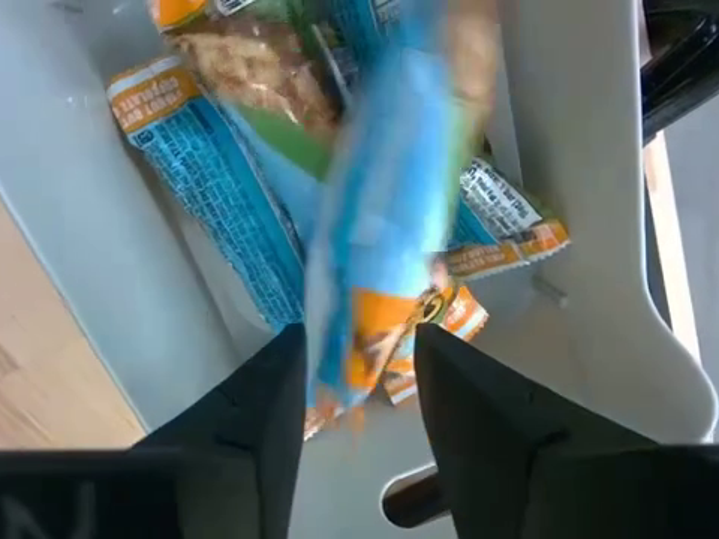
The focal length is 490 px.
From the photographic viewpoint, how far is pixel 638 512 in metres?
0.046

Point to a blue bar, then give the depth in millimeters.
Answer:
(381,225), 118 millimeters

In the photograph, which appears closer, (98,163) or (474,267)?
(98,163)

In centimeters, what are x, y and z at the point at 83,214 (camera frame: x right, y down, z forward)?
(-6.0, -1.2, 10.0)

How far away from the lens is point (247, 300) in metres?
0.179

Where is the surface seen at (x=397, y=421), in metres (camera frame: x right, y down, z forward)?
(0.013, 0.054, 0.176)

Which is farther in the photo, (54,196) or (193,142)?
(193,142)

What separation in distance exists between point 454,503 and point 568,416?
0.030 metres

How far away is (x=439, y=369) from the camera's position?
0.091 m

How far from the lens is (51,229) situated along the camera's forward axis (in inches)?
3.37

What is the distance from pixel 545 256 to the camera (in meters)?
0.175

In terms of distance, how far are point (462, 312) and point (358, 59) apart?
3.24 inches

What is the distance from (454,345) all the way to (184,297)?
9.5 centimetres

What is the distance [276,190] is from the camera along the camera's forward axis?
0.135 metres

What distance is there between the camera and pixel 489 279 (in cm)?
19.3

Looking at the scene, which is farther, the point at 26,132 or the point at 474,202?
the point at 474,202

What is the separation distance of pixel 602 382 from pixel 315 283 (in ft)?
0.350

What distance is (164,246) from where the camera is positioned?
14.9 cm
